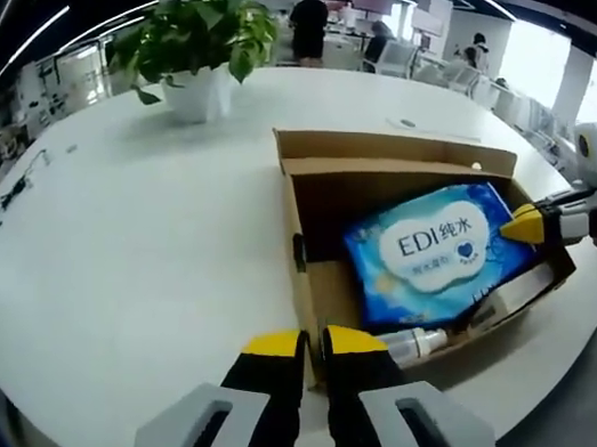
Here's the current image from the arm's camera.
Input: From the camera, how far is the open cardboard shoe box at pixel (394,156)? Report lengths in cm. Format: JSON
Output: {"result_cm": 35.1}
Input: how far away is the potted plant at pixel (201,47) from the camera in this shot
Report lengths in cm. Format: JSON
Output: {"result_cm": 31.8}
Input: Give me the range from the camera to the blue EDI wet-wipe pack at pixel (430,249). Report lengths in cm. Format: JSON
Output: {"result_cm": 18.4}
Input: How far away does the spot at (296,34) sit from the point where this was shot? Report lengths in cm. Format: JSON
Output: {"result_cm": 205.9}
Input: Need depth of the spot at (247,198) from the camera. Report lengths in cm. Format: JSON
Output: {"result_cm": 30.4}
Input: what is distance of the spot at (163,289) to the camera
Report lengths in cm. Format: JSON
Output: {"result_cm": 21.4}
Input: Can you tell if the spot at (474,322) is closer to the camera than the spot at (218,171)? Format: JSON
Output: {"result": true}
Input: Report the point-to-point distance between the open cardboard shoe box at pixel (394,156) and the blue EDI wet-wipe pack at pixel (430,249). Report lengths in cm. Format: JSON
Output: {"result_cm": 21.4}
